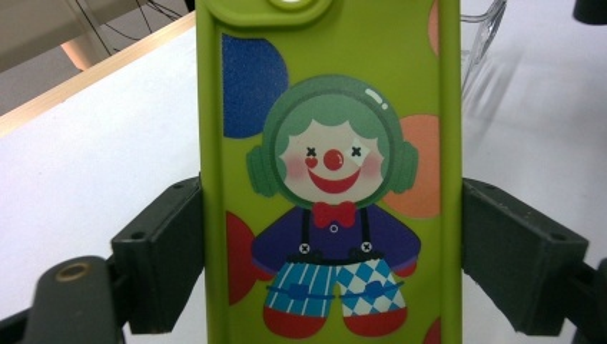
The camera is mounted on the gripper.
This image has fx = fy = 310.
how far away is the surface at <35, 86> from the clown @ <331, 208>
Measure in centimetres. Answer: 232.8 cm.
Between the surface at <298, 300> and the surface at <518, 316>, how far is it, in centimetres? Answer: 5.1 cm.
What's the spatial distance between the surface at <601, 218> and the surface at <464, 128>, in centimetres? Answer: 9.9 cm.
